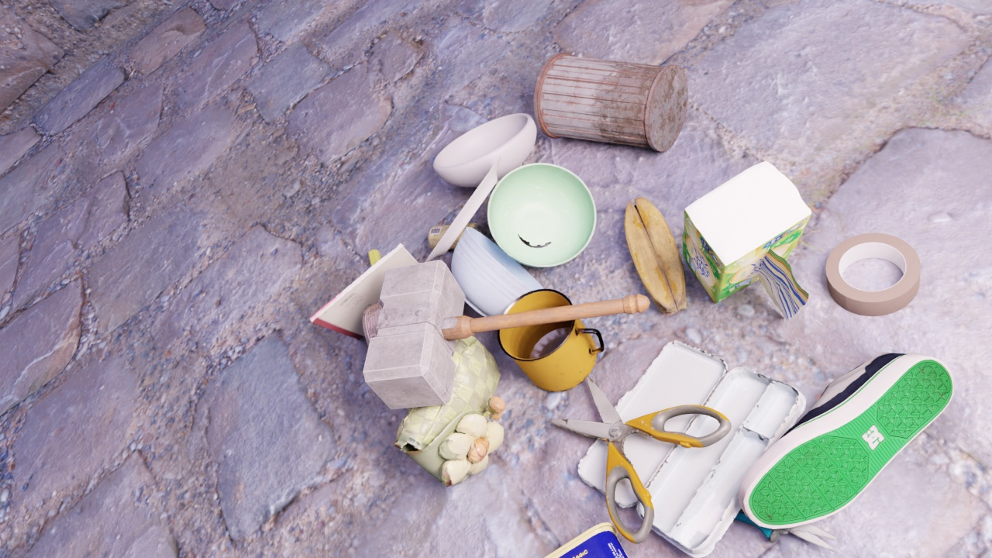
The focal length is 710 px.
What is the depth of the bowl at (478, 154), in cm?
114.0
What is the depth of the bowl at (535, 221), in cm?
100.9
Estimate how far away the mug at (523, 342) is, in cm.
88.4
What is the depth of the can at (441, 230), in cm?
110.8
